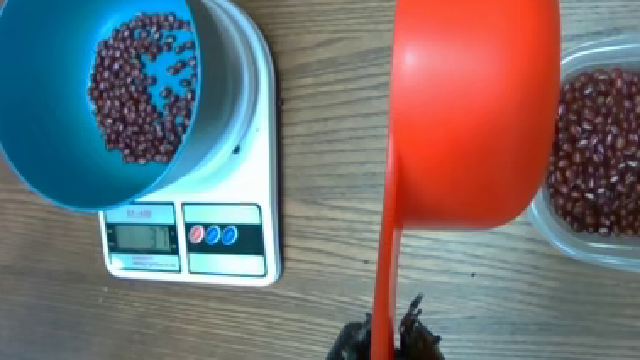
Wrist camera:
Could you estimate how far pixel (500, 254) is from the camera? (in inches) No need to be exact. 14 in.
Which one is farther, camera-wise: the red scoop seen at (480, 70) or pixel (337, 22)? Pixel (337, 22).
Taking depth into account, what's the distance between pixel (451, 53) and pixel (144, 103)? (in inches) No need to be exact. 14 in.
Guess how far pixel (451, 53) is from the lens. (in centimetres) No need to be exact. 8 cm.
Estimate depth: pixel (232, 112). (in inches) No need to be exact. 15 in.
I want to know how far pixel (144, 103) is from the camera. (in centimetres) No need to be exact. 42 cm.
